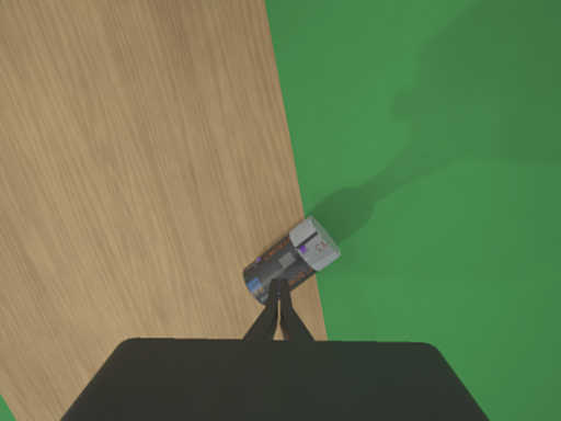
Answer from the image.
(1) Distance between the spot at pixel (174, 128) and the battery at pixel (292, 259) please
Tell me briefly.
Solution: roughly 0.117 m
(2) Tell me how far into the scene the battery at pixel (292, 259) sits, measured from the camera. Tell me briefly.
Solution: The depth is 0.179 m.
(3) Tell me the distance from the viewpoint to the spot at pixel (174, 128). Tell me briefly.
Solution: That's 0.190 m.
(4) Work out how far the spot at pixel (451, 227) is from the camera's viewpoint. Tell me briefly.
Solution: It's 0.201 m away.
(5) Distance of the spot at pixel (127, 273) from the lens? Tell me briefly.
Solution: Somewhere near 0.224 m.
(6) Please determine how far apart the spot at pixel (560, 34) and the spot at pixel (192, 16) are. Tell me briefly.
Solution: Straight line: 0.218 m.
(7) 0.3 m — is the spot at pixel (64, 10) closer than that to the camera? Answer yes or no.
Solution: yes
